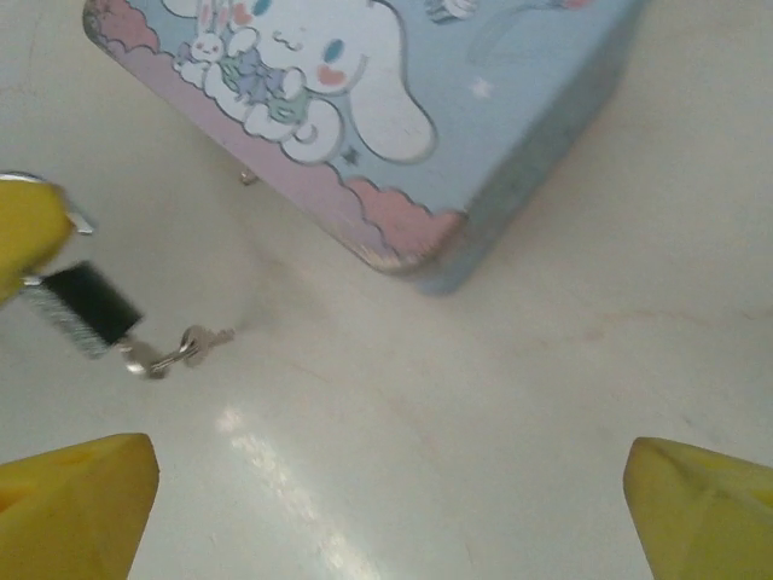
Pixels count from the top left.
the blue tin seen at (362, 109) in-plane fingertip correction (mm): left: 9, then up: 57
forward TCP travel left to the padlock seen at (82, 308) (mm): 61
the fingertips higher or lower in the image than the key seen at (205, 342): lower
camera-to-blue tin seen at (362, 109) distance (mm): 142
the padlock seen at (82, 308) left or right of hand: left
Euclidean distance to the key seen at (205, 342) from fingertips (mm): 159
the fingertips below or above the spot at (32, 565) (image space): above
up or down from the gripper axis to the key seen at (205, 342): down
